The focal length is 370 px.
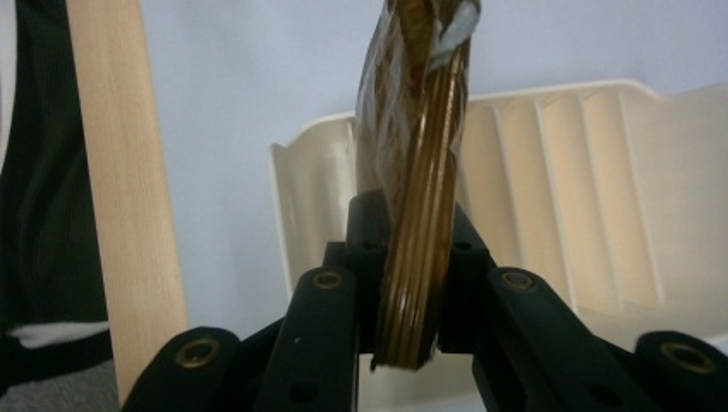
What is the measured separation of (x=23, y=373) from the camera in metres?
0.332

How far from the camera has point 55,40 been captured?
0.286m

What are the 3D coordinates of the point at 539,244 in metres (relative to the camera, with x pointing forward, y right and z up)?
(0.203, 0.097, -0.021)

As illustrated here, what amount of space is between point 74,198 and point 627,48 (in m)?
0.432

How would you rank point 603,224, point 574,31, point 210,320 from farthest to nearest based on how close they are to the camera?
point 574,31 → point 210,320 → point 603,224

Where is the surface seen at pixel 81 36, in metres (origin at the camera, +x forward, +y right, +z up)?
(0.259, -0.197, 0.119)

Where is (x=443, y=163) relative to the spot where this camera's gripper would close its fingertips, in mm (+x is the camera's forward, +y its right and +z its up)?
(-41, 7, 16)

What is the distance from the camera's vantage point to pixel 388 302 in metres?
0.074

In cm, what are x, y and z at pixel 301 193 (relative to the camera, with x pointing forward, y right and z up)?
(22.5, -3.7, 0.8)

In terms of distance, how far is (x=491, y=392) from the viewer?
70mm

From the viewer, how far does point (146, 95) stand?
0.856 ft

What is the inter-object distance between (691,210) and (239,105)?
11.00 inches

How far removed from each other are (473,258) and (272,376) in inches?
1.83

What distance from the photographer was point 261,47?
25.1 cm

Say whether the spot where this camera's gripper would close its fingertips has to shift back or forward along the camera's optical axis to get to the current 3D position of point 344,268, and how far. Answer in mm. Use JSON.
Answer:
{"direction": "back", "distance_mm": 32}

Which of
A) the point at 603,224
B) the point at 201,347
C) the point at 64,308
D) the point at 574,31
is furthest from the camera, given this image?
the point at 64,308

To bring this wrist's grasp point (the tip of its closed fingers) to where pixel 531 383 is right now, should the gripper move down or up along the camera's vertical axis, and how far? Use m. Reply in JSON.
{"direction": "down", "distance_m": 0.018}

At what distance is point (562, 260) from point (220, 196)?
208 mm

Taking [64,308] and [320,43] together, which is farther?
[64,308]

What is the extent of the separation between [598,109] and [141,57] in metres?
0.300

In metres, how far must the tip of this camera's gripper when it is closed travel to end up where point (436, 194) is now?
0.042

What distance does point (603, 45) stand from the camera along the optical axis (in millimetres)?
274

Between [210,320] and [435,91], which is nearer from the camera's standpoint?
[435,91]

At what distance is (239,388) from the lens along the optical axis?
59 millimetres

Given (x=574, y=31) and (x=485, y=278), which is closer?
(x=485, y=278)

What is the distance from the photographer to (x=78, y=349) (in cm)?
32.9

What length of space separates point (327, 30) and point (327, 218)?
5.15 inches
